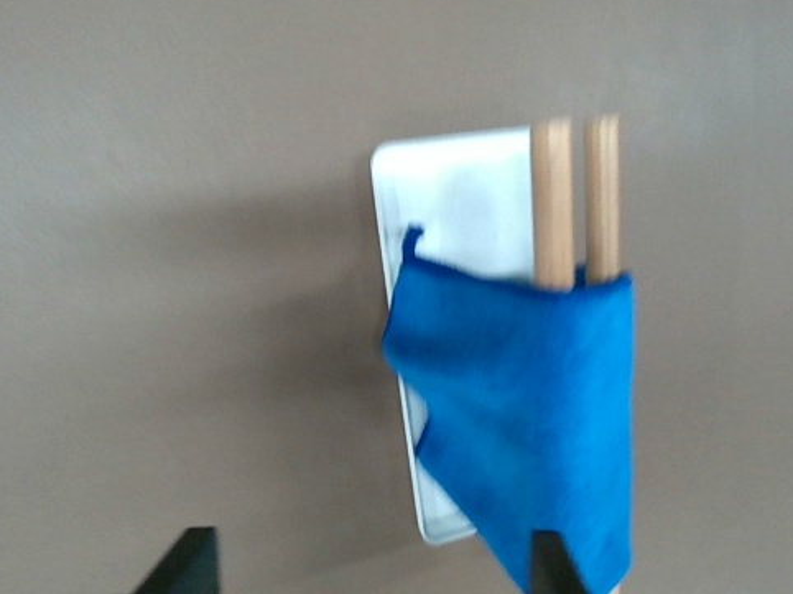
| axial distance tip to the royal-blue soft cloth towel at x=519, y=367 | 10.8 centimetres |
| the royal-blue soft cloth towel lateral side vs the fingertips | right |
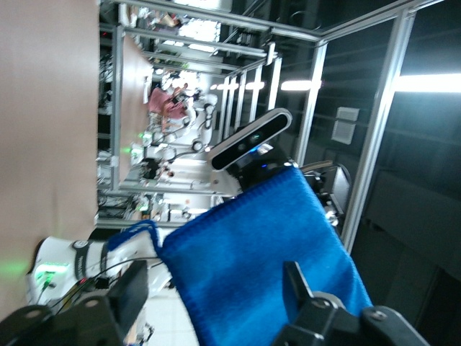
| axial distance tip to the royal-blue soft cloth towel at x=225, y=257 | 1.6 centimetres |
